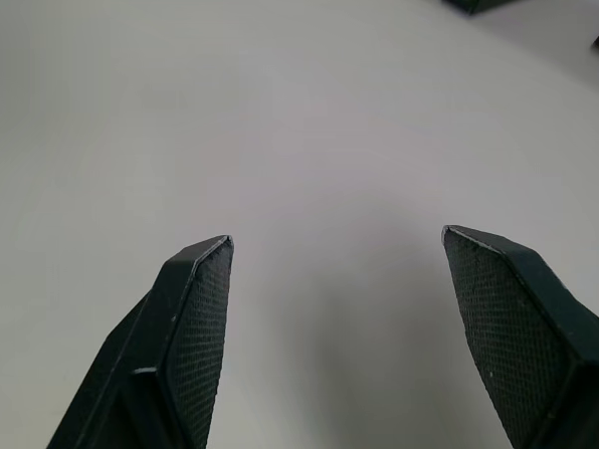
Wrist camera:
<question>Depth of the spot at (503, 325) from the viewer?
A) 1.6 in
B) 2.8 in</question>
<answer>B) 2.8 in</answer>
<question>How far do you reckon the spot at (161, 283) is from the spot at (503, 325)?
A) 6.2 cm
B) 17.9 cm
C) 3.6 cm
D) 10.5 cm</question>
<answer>A) 6.2 cm</answer>
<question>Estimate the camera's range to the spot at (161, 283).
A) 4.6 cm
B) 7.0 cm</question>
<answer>B) 7.0 cm</answer>
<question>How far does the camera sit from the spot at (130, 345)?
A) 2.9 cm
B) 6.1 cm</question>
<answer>B) 6.1 cm</answer>
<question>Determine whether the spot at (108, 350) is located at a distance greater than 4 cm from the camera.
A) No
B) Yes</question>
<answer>B) Yes</answer>
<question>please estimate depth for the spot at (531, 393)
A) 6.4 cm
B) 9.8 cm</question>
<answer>A) 6.4 cm</answer>
